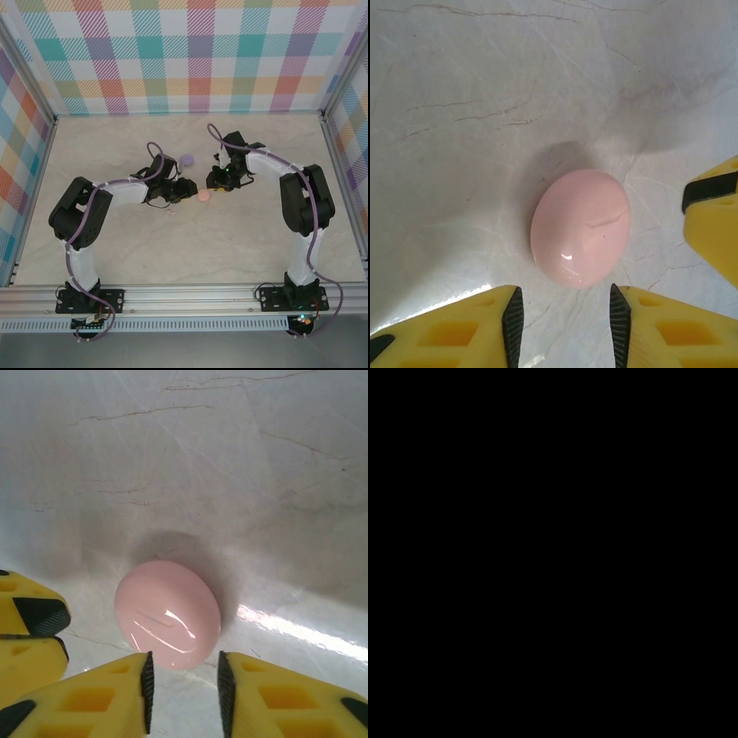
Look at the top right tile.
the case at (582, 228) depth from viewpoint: 12 centimeters
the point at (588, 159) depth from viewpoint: 14 centimeters
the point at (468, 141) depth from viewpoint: 10 centimeters
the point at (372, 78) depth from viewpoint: 8 centimeters
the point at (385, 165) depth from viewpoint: 9 centimeters
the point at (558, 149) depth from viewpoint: 13 centimeters
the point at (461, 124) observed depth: 10 centimeters
